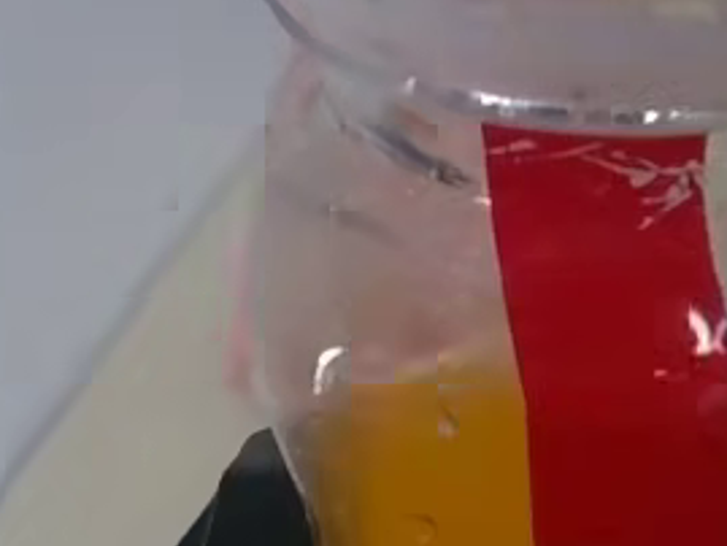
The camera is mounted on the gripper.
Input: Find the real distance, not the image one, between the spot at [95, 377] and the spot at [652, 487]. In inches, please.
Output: Somewhere around 19.8 in.
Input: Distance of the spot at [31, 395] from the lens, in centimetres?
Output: I'd estimate 52.6 cm.
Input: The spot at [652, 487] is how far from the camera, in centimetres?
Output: About 6.2 cm.
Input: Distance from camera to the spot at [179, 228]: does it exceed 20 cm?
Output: Yes
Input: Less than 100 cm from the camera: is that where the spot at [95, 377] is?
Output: Yes
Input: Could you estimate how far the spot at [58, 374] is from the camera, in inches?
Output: 21.0 in.
